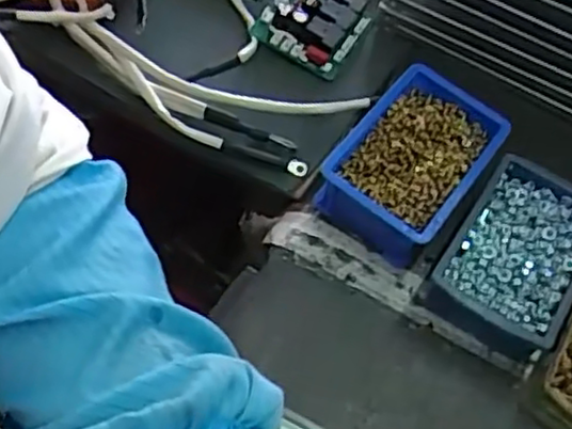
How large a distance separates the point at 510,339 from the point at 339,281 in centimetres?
13.4

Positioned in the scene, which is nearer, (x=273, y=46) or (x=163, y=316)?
(x=163, y=316)

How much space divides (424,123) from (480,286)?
0.461 ft

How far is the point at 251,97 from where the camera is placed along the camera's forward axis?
24.03 inches

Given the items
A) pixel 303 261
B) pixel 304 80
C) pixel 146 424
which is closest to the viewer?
pixel 146 424

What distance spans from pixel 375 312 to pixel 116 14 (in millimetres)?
342

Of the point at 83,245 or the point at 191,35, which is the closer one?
the point at 83,245

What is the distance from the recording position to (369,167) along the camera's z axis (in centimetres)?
56.4

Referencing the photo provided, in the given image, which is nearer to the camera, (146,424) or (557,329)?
(146,424)

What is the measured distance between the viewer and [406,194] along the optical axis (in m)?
0.551

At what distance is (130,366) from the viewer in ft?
0.919

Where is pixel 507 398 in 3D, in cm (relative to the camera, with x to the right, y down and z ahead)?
(16.2, 13.4, 52.9)

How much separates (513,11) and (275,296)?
0.318 m

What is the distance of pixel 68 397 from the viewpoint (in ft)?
0.908

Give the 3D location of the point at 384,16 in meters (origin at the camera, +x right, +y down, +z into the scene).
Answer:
(0.093, -0.186, 0.680)

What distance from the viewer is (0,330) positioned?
11.36 inches

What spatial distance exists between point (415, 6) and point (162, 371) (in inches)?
19.00

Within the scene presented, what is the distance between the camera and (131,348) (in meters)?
0.284

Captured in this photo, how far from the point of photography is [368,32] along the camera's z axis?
0.695m

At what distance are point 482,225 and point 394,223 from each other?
7.4 centimetres

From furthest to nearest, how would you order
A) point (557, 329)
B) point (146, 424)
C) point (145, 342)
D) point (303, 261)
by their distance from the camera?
point (303, 261)
point (557, 329)
point (145, 342)
point (146, 424)

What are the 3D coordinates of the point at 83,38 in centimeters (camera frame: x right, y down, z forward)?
(-17.6, -15.3, 63.3)

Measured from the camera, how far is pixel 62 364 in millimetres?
285
